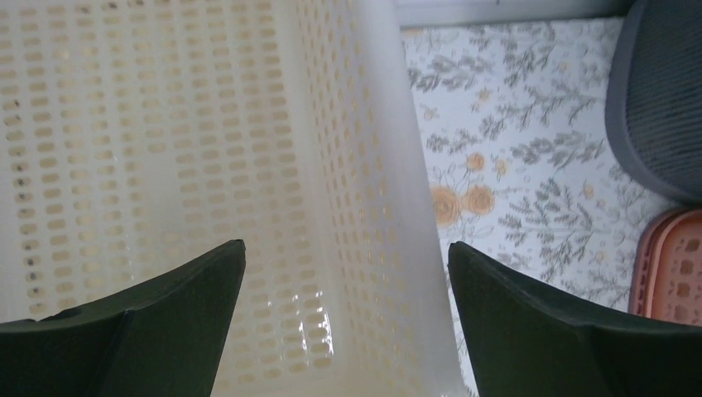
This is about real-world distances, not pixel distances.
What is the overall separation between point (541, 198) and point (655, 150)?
111 mm

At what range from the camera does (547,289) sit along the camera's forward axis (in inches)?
3.69

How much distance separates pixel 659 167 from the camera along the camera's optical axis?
34.5 centimetres

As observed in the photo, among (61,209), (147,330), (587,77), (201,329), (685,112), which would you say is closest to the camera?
(147,330)

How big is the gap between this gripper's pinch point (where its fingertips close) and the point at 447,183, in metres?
0.23

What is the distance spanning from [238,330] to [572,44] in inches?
16.89

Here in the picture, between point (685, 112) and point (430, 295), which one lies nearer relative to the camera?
point (430, 295)

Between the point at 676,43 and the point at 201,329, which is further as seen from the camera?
the point at 676,43

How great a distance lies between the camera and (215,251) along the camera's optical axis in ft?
0.41

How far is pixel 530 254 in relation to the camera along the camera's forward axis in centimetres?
35.5

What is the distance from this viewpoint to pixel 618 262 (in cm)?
36.5

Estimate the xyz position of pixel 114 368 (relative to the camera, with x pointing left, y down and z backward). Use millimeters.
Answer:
(46, 32, -68)

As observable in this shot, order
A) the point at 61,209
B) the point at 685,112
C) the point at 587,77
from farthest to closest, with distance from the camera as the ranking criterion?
the point at 587,77, the point at 685,112, the point at 61,209

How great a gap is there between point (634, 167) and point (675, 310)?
0.15m

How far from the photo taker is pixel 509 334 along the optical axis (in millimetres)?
93

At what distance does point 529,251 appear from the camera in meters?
0.35

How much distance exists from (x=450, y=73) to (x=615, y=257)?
25.6 centimetres

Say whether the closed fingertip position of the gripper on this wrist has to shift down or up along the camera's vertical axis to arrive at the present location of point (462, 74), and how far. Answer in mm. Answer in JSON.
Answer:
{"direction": "up", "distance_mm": 149}

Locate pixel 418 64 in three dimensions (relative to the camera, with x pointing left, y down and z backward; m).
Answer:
(-0.066, -0.138, -0.356)

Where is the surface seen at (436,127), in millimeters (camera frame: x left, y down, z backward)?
(-83, -74, -353)

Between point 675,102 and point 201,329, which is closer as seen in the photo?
point 201,329

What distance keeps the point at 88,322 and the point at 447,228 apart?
31.4 centimetres

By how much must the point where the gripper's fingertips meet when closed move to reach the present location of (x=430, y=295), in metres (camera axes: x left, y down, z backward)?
(-0.033, 0.018, 0.009)

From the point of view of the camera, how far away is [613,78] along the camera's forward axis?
1.230 feet

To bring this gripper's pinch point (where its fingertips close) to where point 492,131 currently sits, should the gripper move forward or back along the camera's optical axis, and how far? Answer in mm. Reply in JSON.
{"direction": "forward", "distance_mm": 210}

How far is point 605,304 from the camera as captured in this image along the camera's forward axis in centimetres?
36.0

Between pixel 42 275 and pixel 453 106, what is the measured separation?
0.36 metres
